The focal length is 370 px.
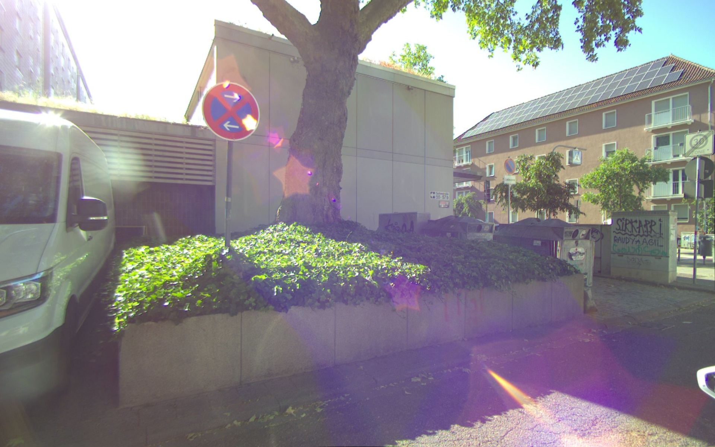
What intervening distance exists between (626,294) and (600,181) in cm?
1990

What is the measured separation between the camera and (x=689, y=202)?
28.5m

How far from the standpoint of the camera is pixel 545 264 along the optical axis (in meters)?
5.99

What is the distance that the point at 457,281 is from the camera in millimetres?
4913

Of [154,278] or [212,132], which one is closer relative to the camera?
[154,278]

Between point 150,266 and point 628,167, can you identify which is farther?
point 628,167

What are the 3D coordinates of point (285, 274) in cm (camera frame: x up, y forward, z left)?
(-50, 397, 80)

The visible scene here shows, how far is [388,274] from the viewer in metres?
4.43

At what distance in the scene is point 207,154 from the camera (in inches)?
439

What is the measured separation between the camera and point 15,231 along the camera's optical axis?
281 cm

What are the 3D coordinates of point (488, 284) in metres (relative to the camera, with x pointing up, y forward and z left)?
(-0.79, 5.19, -1.81)

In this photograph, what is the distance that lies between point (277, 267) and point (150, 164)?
8301 mm

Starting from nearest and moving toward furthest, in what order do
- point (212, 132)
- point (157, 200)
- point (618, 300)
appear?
point (212, 132), point (618, 300), point (157, 200)

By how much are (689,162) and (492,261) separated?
3330 cm

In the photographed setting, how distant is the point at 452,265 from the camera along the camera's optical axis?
5090mm

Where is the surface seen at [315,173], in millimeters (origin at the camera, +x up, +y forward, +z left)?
(1068, 7730, 944)

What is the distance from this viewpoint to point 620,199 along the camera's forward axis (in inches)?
993

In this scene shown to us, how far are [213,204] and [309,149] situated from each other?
496cm

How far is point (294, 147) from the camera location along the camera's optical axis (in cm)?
788

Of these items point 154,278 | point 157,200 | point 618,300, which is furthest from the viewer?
point 157,200

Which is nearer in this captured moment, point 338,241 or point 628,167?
point 338,241

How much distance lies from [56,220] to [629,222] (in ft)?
41.5

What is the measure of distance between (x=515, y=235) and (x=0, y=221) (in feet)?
25.6
